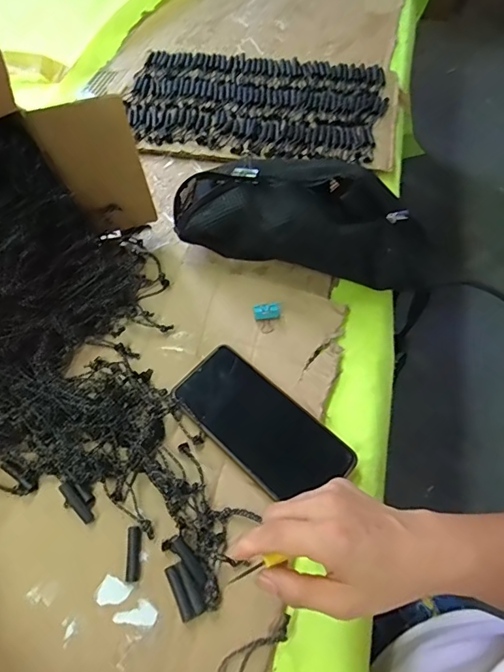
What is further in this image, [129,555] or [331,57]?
[331,57]

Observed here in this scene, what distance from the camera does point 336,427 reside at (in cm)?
42.3

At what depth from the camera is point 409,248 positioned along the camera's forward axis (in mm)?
452

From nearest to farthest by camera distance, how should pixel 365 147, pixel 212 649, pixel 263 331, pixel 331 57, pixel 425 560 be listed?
pixel 425 560 < pixel 212 649 < pixel 263 331 < pixel 365 147 < pixel 331 57

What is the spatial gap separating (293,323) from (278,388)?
7.8cm

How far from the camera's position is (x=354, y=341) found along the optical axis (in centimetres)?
46.2

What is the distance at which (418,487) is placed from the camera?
119.2cm

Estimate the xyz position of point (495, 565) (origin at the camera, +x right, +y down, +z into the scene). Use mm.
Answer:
(154, 144, 307)

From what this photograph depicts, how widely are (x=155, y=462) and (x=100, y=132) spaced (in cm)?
30.9

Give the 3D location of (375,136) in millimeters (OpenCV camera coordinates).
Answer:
(171, -280, 601)

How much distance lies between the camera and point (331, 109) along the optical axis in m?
0.62

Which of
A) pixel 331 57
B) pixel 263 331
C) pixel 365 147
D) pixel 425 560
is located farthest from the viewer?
pixel 331 57

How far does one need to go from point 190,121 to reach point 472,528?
0.59m

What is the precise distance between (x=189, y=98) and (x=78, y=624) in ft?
2.13

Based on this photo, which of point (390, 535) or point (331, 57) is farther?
point (331, 57)

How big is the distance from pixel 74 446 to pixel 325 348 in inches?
9.88

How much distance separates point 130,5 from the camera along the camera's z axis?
0.81m

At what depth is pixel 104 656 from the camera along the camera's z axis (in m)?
0.34

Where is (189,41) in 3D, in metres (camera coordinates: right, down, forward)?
(-0.113, -0.535, 0.750)

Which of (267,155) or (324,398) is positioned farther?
(267,155)

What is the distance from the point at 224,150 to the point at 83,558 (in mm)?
494

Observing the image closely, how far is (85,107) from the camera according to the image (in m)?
0.38

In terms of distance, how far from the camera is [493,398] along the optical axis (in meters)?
1.16
